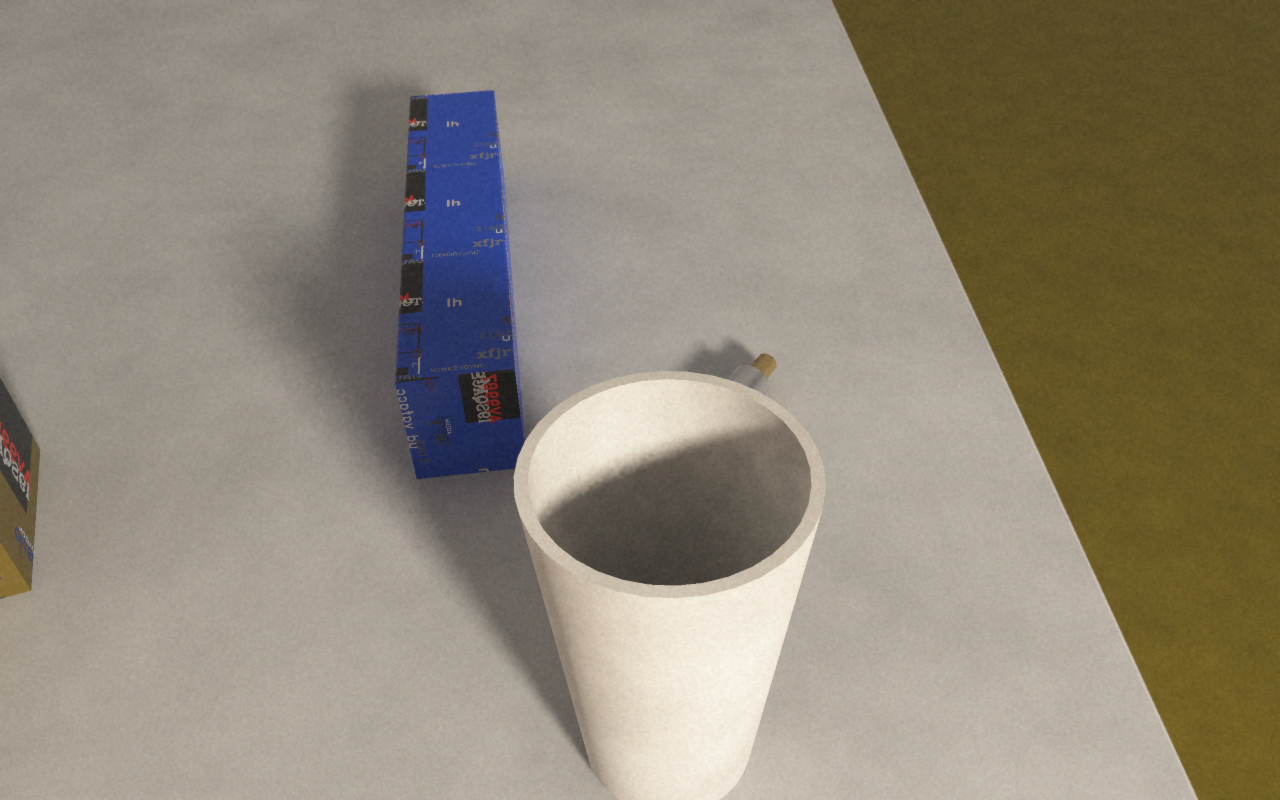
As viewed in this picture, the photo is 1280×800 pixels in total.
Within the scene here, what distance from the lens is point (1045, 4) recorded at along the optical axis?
2720 mm

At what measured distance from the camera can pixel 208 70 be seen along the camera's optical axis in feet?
2.028

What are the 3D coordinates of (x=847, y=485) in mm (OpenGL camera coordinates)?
(72, -30, -369)

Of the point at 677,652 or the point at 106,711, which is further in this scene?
the point at 106,711

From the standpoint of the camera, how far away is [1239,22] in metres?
2.621

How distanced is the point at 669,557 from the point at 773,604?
0.223 feet

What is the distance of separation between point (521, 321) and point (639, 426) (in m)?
0.193

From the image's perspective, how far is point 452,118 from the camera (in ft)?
1.555

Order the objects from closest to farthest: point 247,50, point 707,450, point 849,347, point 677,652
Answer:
point 677,652, point 707,450, point 849,347, point 247,50

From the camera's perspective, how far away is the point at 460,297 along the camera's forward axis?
37.6cm

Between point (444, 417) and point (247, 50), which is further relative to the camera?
point (247, 50)

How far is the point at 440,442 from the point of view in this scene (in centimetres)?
36.4

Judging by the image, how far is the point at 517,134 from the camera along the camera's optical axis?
0.556 meters

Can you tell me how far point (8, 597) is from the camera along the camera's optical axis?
1.114 feet

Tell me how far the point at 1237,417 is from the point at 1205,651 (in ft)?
1.501

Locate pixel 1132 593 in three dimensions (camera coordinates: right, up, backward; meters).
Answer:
(0.625, -0.245, -1.358)

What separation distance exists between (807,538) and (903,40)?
8.514 ft
